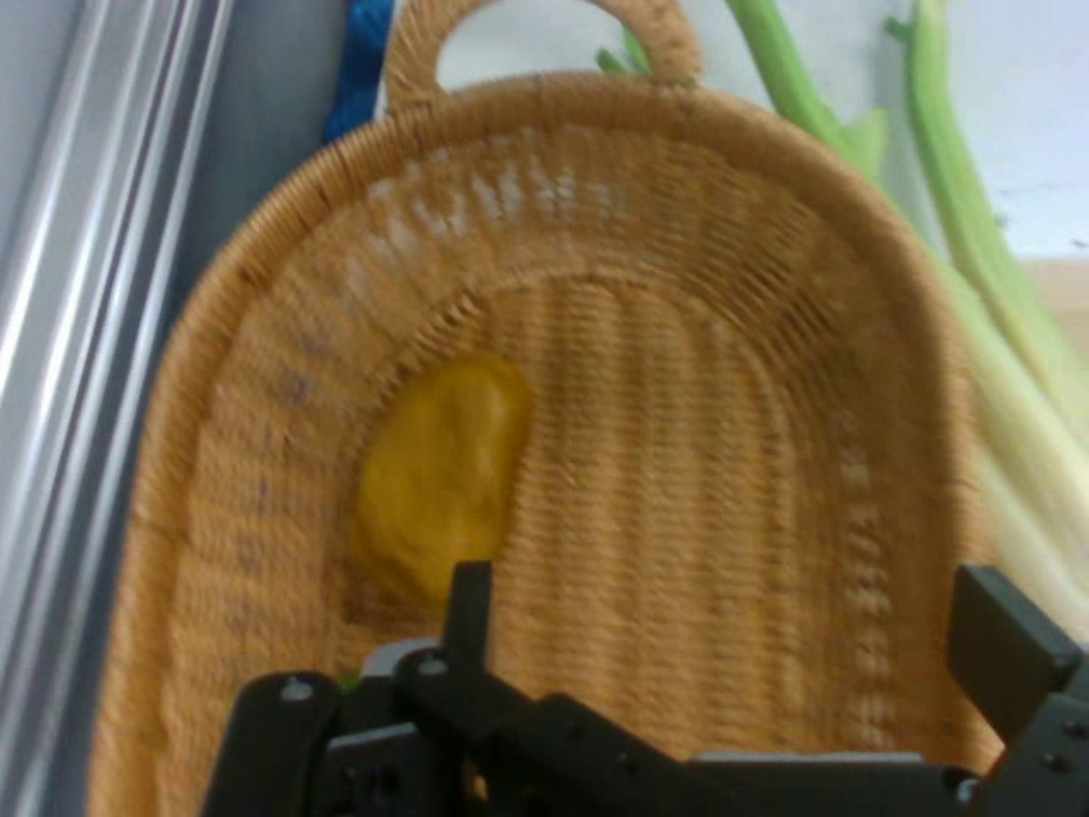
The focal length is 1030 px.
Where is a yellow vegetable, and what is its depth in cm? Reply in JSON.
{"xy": [436, 485], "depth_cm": 35.2}
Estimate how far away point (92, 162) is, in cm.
41.4
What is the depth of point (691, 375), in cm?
39.9
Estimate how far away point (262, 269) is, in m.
0.39
